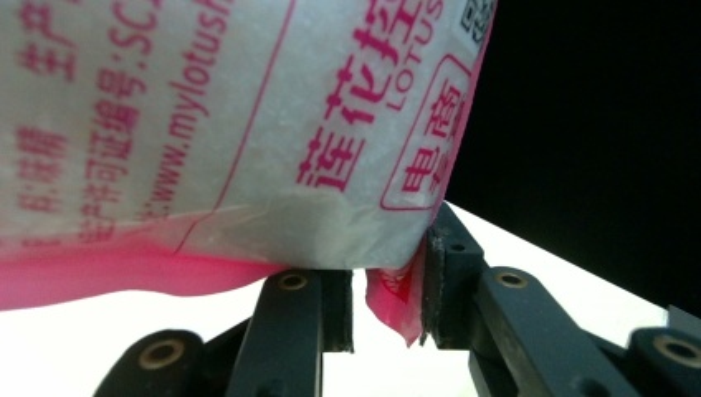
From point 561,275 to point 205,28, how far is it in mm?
306

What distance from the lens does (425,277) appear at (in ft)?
0.272

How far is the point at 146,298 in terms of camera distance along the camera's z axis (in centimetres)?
18.2

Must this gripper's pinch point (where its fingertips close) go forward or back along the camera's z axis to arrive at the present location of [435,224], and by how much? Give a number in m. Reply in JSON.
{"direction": "back", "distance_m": 0.028}

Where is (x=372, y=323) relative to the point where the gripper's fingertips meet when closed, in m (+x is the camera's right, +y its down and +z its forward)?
(0.003, 0.061, 0.083)

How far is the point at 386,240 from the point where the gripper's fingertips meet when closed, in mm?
39

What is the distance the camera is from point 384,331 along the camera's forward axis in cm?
19.4

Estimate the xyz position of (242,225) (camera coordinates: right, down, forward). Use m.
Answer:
(-0.019, 0.005, 0.062)

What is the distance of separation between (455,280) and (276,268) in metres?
0.037

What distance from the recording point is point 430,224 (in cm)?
8.4

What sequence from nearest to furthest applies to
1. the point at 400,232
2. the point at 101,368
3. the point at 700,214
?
the point at 400,232
the point at 101,368
the point at 700,214

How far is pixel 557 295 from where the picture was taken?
25.4 cm

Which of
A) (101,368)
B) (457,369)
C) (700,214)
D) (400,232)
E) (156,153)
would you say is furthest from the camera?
(700,214)

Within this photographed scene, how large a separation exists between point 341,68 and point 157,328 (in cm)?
16.6

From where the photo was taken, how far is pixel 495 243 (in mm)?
299

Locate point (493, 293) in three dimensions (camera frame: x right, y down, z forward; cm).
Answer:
(2.7, 1.8, 6.7)

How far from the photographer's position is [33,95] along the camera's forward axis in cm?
4.2

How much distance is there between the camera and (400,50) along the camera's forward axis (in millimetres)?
56

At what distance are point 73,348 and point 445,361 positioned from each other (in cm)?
17.2

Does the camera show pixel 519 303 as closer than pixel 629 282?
Yes

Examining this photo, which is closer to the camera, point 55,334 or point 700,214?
point 55,334

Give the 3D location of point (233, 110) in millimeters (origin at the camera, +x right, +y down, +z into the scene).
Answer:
(-17, -13, 51)

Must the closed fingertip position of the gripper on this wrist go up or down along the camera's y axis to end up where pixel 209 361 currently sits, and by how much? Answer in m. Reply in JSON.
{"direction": "down", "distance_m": 0.020}

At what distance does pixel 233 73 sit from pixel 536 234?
33.1 centimetres

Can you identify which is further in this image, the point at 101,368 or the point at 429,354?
the point at 429,354

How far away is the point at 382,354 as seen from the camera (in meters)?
0.180

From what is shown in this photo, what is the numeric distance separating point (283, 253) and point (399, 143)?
30 millimetres
